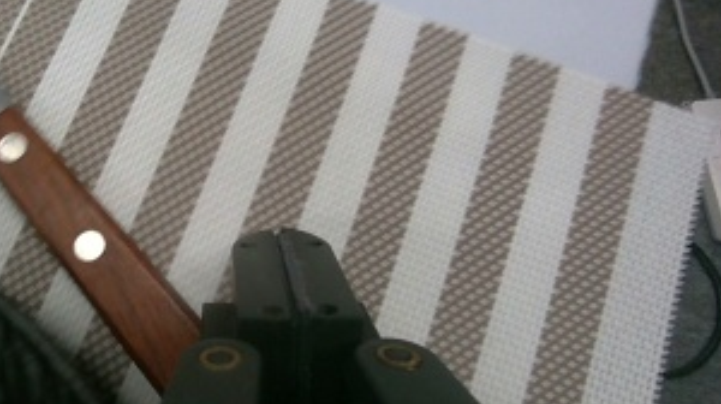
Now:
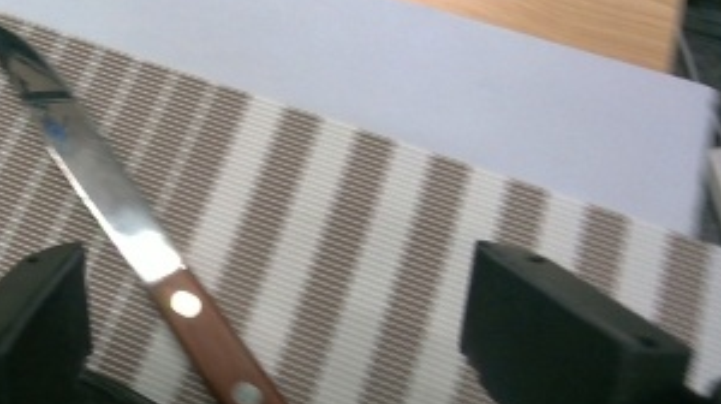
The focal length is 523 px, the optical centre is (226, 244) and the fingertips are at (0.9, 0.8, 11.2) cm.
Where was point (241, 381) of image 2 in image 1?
[82, 229]
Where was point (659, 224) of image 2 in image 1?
[597, 78]
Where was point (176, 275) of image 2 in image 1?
[1, 117]
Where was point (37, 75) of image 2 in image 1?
out of view
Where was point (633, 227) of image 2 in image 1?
[566, 79]
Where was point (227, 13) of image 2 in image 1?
out of view
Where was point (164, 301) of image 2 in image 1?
out of view
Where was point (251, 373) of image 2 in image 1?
[94, 219]
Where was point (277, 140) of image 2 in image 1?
out of view
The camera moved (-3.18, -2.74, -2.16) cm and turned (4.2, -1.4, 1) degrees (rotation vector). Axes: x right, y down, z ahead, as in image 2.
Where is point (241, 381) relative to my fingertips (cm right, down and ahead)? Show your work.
Match in image 1: (82, 229)
Lens distortion: small
Without the rotation = (82, 229) rotated by (-4.2, 1.4, -1) degrees = (96, 270)
Disparity in x = 96 - 241 = -145 px
Pixels from centre = 96 - 226 = -130 px
Depth = (focal length * move right - pixels from centre * move ahead) / disparity = (523 * (-3.18) - (-130) * (-2.16)) / (-145) = (-1663.14 - 280.8) / (-145) = -1943.94 / (-145) = 13.4 cm
Right of the camera = (x - centre x) * depth / focal length = (241 - 226) * 13.4 / 523 = 0.4 cm
Down from the camera = (y - centre y) * depth / focal length = (381 - 244) * 13.4 / 523 = 3.5 cm
From the fingertips = (right, down, depth) - fingertips = (0.4, 3.5, 13.4) - (0.9, 0.8, 11.2) = (-0.5, 2.7, 2.2) cm
Between the fingers? no
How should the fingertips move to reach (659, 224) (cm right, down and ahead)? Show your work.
Match in image 1: (597, 78)
Lens distortion: small
Without the rotation = (597, 78) rotated by (-4.2, 1.4, -1) degrees = (606, 110)
Disparity in y = 110 - 224 = -114 px
Pixels from centre = 110 - 244 = -134 px
Depth = (focal length * move down - pixels from centre * move ahead) / disparity = (523 * (-2.74) - (-134) * (-2.16)) / (-114) = (-1433.02 - 289.44) / (-114) = -1722.46 / (-114) = 15.1 cm
Right of the camera ~ 12.7 cm
Down from the camera ~ -0.6 cm
From the fingertips = (right, down, depth) - fingertips = (12.7, -0.6, 15.1) - (0.9, 0.8, 11.2) = (11.8, -1.4, 3.9) cm
Between the fingers? no
